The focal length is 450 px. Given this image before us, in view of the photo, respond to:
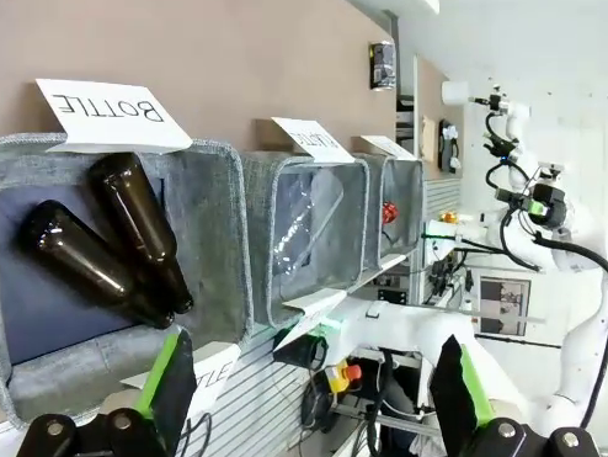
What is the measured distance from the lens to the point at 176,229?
1.643 feet

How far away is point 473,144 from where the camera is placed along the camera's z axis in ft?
10.788

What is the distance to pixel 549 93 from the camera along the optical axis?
3.082 m

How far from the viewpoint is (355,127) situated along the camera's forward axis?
0.941m

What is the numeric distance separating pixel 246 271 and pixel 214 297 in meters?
0.059

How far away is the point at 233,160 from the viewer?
46.5cm

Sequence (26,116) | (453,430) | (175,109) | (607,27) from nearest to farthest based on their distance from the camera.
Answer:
(453,430) < (26,116) < (175,109) < (607,27)

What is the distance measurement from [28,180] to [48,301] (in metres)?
0.116

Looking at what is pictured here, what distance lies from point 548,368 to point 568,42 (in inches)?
105.83

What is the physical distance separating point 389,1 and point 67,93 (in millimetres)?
3604

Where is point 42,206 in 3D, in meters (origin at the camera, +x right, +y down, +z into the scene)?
(-0.227, -0.021, 0.343)

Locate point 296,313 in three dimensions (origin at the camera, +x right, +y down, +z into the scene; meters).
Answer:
(-0.011, 0.120, 0.624)

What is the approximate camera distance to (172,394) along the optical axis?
0.374 ft

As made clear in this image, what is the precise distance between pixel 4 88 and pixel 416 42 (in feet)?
12.406

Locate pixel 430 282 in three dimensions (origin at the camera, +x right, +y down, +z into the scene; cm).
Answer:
(66.1, 27.9, 226.2)

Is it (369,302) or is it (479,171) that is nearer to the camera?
(369,302)

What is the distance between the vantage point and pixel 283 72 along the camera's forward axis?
2.274ft

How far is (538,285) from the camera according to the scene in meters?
3.269

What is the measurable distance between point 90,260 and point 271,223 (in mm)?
224

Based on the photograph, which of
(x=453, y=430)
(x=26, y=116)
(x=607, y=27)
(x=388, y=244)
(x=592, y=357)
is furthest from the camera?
(x=607, y=27)

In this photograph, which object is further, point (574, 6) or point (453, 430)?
point (574, 6)

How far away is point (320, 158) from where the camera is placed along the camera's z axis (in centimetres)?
61.4

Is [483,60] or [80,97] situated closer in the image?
[80,97]
